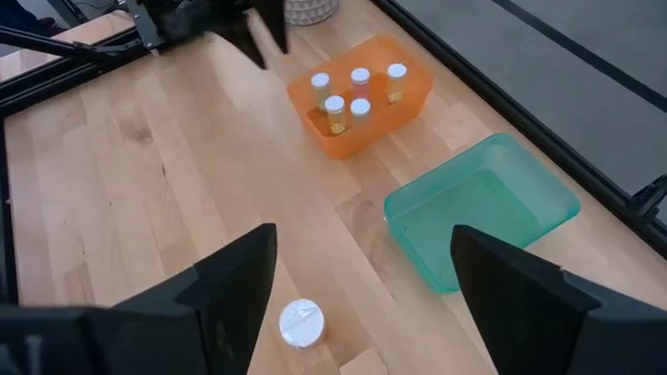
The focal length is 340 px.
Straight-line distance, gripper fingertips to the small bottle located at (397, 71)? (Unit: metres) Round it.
0.44

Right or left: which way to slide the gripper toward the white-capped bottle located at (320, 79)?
left

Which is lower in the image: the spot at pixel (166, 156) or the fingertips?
the fingertips

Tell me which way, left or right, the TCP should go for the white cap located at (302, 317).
left

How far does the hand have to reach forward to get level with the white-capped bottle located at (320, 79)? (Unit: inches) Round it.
17

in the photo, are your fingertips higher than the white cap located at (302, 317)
yes

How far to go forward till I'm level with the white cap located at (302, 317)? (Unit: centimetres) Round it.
18

